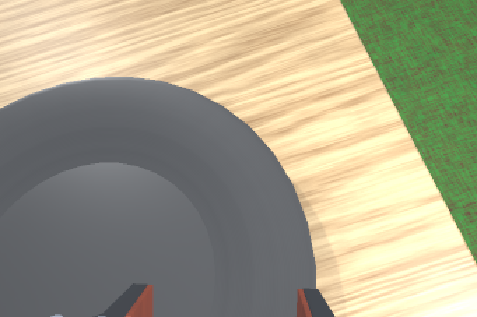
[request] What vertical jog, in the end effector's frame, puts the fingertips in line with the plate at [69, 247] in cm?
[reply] up 0.9
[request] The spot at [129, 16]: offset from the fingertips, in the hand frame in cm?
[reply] left 8.6, up 17.4 and forward 15.2
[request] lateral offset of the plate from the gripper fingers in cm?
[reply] left 10.1
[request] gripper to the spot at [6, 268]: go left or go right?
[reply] left
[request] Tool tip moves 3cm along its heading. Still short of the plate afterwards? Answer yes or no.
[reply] Yes
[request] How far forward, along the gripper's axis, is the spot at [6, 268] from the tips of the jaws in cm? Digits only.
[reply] 6.1
